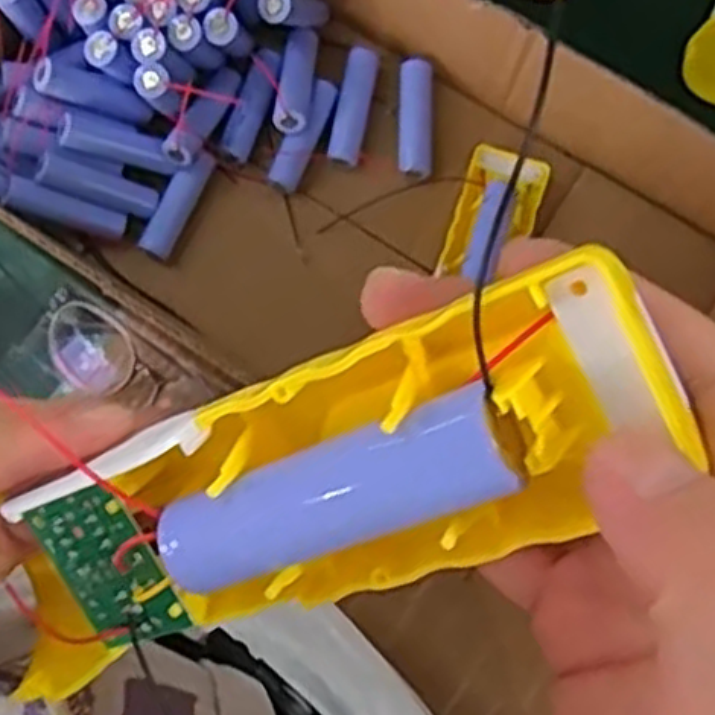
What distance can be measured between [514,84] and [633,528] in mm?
435

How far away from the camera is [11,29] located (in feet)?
1.682

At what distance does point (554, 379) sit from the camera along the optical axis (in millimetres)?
158

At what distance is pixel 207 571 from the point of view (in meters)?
0.176

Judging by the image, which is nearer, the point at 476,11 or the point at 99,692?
the point at 99,692

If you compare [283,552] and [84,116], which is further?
[84,116]

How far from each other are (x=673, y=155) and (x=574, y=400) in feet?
1.313

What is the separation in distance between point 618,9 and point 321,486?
895 millimetres

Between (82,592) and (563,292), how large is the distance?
114 millimetres

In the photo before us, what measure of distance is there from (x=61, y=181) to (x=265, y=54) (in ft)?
0.453

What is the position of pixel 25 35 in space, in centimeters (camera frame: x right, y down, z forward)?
(-17.6, -17.0, 51.1)

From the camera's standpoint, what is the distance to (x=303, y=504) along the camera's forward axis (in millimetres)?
166

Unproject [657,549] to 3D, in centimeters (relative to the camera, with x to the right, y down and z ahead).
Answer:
(4.0, 2.5, 13.3)

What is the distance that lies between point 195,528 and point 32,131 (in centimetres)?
39.2

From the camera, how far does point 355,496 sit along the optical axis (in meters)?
0.162

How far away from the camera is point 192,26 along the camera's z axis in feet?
1.643

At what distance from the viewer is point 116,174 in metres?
0.537

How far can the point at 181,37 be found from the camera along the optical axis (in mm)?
500

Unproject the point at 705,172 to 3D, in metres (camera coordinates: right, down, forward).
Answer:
(0.179, -0.095, 0.516)

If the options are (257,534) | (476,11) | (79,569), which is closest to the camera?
(257,534)

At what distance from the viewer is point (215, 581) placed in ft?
0.578

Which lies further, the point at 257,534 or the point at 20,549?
the point at 20,549

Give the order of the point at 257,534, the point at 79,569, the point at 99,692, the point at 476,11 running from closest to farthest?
the point at 257,534 < the point at 79,569 < the point at 99,692 < the point at 476,11
